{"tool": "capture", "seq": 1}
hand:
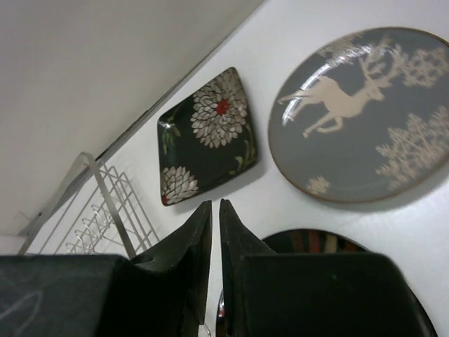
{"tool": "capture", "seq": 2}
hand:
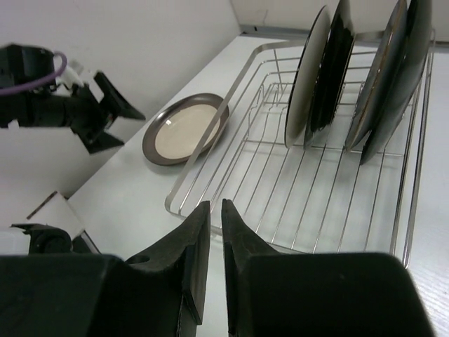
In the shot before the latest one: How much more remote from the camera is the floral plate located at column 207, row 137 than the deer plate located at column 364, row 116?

14.3 cm

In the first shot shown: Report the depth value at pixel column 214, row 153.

43.8 cm

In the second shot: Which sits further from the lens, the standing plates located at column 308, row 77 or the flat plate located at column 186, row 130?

the flat plate

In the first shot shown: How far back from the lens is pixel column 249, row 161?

38.1 cm

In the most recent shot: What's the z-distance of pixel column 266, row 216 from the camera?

44.5 cm

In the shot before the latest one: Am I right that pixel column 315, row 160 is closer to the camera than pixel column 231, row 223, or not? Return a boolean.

false

